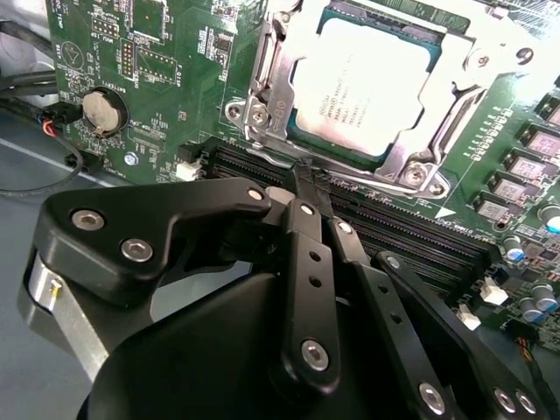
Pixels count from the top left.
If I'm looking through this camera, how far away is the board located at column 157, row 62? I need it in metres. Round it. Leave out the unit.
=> 0.15
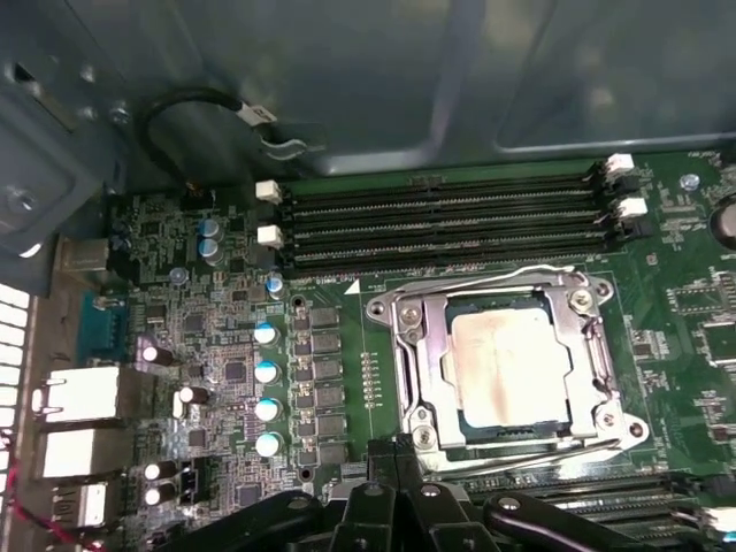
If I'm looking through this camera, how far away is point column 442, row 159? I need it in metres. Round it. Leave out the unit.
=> 0.20
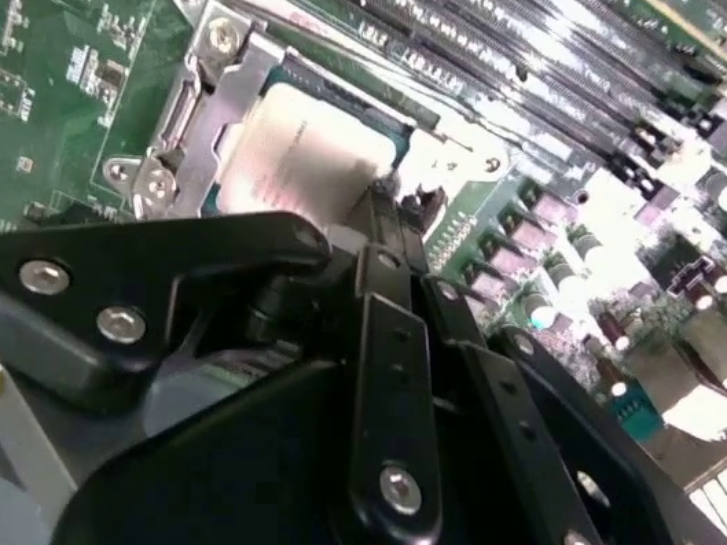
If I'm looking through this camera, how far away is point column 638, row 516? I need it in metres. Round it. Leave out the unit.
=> 0.09
